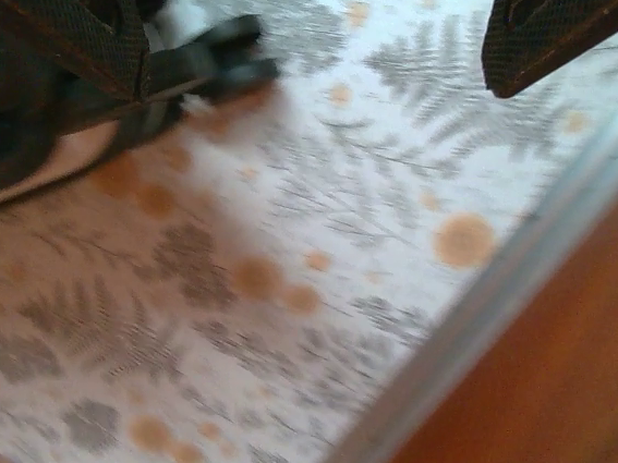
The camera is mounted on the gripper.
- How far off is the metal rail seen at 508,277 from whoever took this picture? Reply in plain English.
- The metal rail seen at 508,277 has a depth from the camera of 34.8 centimetres.
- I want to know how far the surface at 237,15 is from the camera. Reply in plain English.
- From where the picture was taken, the surface at 237,15 is about 30.9 centimetres away.
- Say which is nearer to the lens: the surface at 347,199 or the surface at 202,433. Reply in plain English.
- When the surface at 347,199 and the surface at 202,433 are compared by distance to the camera, the closer is the surface at 347,199.
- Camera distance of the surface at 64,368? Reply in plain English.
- Along the camera's viewing axis, the surface at 64,368 is 40.2 centimetres out.
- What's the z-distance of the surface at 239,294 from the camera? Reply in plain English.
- Along the camera's viewing axis, the surface at 239,294 is 36.9 centimetres out.
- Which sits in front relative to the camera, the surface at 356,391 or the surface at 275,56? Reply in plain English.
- Out of the surface at 356,391 and the surface at 275,56, closest to the camera is the surface at 275,56.
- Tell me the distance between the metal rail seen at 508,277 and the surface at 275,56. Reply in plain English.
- The vector from the metal rail seen at 508,277 to the surface at 275,56 has a length of 25.8 centimetres.
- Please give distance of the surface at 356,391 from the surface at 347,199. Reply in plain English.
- The straight-line distance between the surface at 356,391 and the surface at 347,199 is 17.7 centimetres.
